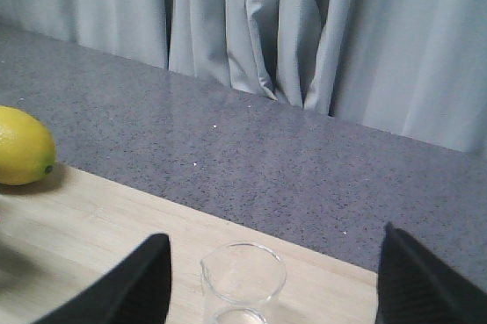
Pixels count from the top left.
<question>teleop check: sideways distance from claw to the lemon at pixel (x=25, y=142)?
(A) right: 21.1 cm
(B) left: 21.1 cm</question>
<answer>B</answer>
<question>The lemon at pixel (x=25, y=142): how far in front of the fingers, along the direction the hand points?
(A) 14.1 cm
(B) 24.5 cm</question>
<answer>B</answer>
